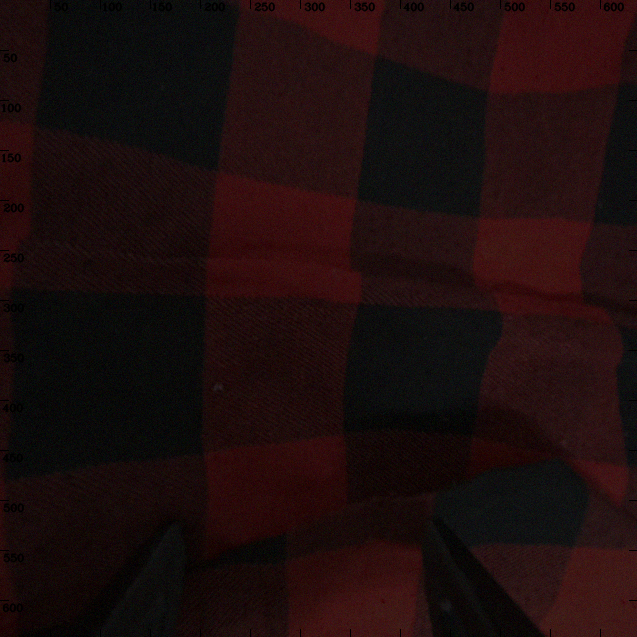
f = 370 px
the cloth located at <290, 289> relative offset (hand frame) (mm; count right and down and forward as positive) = [-1, -56, +23]
